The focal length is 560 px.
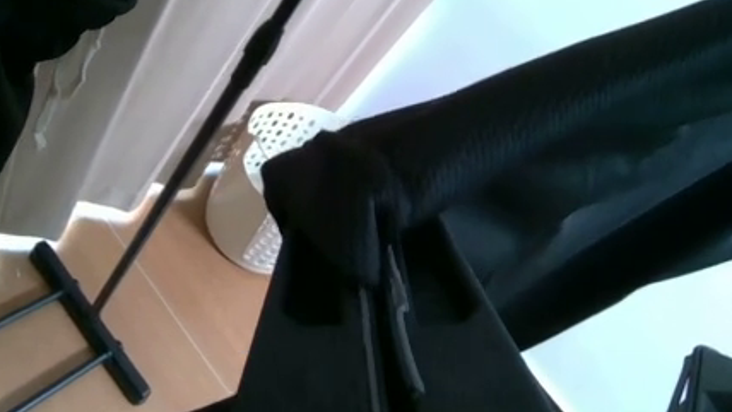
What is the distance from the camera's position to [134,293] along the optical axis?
3.973 ft

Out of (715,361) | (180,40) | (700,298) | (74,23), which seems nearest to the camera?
(74,23)

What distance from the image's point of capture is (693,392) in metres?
0.605

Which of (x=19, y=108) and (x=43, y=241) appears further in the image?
(x=43, y=241)

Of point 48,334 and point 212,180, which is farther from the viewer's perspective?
point 212,180

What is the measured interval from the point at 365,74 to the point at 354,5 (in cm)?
43.2

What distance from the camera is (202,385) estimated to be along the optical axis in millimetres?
1183

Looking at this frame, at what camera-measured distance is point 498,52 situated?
4.890ft

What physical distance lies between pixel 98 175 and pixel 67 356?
366 mm

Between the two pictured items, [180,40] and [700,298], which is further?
[700,298]

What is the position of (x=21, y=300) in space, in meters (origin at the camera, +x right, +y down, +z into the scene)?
(-0.689, 0.189, 1.052)

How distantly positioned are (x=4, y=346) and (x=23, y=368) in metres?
0.057

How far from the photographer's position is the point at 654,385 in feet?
5.136

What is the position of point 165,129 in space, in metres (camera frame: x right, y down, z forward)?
(-0.409, -0.157, 1.086)

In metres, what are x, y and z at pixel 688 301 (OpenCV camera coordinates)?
(0.789, 0.234, 1.447)

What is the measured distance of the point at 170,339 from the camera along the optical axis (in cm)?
120.3

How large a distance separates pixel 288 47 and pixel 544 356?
117.7 cm

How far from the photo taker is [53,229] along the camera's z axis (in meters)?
1.100

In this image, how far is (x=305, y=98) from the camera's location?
1512 millimetres

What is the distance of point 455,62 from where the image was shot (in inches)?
61.14

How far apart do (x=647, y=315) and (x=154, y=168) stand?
1.286 meters

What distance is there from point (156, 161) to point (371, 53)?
2.198ft

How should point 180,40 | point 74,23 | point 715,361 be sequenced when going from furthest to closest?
point 180,40 > point 715,361 > point 74,23
